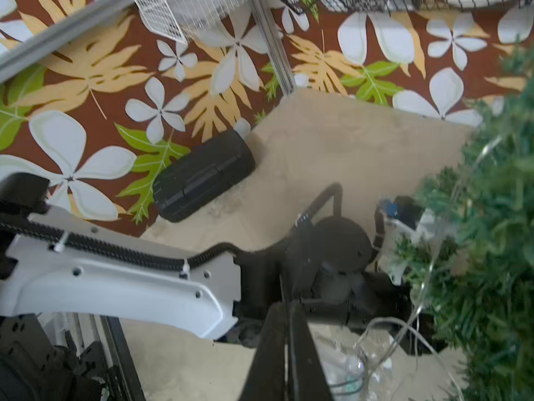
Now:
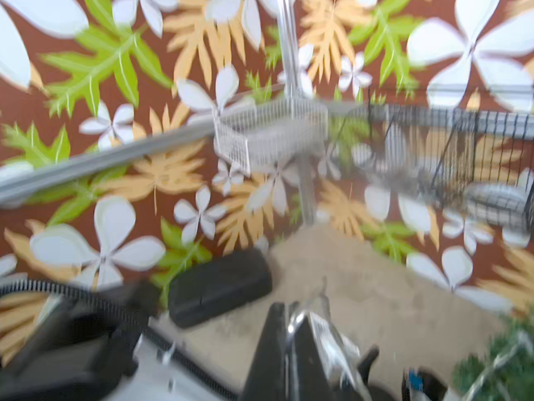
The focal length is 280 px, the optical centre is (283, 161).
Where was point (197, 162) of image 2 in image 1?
[131, 50]
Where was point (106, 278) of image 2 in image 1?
[83, 196]
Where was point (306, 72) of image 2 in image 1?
out of view
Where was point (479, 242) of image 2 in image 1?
[470, 52]
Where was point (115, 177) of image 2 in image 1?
[34, 89]
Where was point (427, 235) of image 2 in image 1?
[411, 64]
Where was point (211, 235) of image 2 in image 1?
[181, 129]
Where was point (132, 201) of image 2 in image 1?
[71, 112]
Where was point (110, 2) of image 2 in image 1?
out of view
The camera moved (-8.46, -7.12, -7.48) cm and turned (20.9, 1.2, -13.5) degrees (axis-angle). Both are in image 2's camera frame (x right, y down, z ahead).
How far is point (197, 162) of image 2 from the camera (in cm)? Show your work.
Match in image 1: (131, 50)
Lens distortion: small, but non-square pixels can throw off triangulation
Depth by eye ≈ 72.9 cm
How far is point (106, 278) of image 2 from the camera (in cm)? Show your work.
Match in image 1: (83, 196)
Lens distortion: small, but non-square pixels can throw off triangulation
Depth by eye ≈ 64.4 cm
